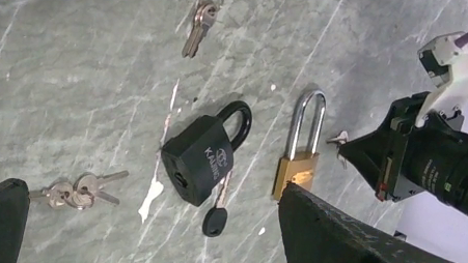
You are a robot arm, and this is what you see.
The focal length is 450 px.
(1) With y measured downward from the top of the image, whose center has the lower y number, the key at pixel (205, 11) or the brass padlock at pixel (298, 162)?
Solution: the key
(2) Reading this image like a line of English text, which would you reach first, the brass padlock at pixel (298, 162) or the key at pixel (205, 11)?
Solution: the key
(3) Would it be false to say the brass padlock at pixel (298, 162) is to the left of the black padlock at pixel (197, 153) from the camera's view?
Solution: yes
